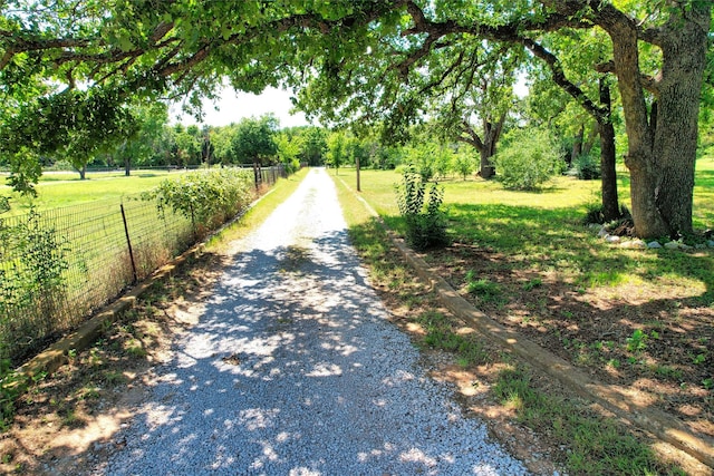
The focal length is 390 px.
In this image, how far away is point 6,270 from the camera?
12.3 ft

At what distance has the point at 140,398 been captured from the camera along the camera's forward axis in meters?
3.22

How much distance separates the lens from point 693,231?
7086 millimetres

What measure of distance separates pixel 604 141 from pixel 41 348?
33.2 feet

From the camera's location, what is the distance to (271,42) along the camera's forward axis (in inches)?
160

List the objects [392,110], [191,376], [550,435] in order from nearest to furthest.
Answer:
1. [550,435]
2. [191,376]
3. [392,110]

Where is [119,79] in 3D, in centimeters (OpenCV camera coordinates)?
(-313, -209, 520)

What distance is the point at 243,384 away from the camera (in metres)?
3.38

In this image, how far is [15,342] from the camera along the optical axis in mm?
3643

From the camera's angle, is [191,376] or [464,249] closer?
[191,376]

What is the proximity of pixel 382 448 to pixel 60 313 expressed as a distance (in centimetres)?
375

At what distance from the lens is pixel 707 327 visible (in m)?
3.82

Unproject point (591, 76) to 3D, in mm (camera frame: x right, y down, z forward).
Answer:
(6267, -4317, 10508)

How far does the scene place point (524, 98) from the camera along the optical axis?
20.2 meters

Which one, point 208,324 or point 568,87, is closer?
point 208,324

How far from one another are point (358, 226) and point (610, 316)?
7.24 metres

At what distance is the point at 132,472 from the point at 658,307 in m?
5.15

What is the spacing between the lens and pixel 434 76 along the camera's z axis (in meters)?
10.5

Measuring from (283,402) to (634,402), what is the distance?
100.0 inches

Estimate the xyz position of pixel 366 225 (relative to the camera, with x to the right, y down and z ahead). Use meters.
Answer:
(0.26, -0.34, 10.86)

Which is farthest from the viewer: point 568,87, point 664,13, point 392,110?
point 392,110

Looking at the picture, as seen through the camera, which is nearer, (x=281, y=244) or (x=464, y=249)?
(x=464, y=249)

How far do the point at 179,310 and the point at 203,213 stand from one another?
4.21 m
